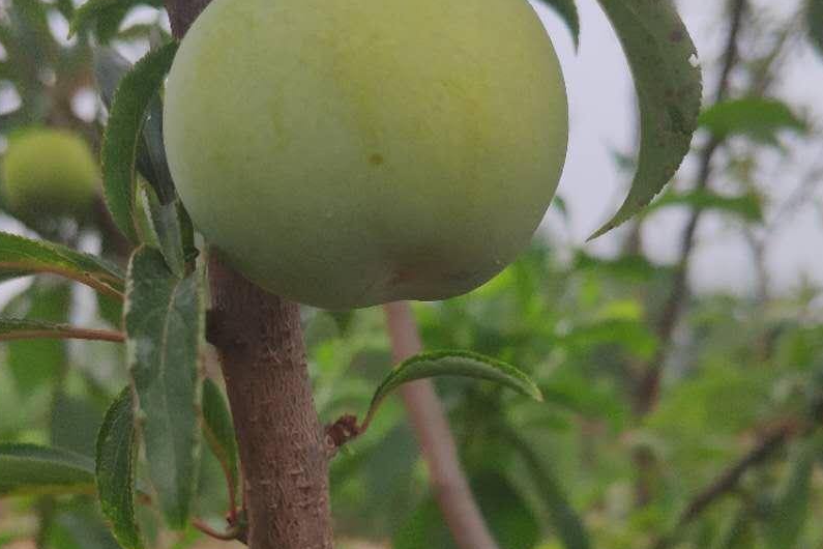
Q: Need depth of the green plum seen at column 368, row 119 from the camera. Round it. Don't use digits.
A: Sixteen centimetres.
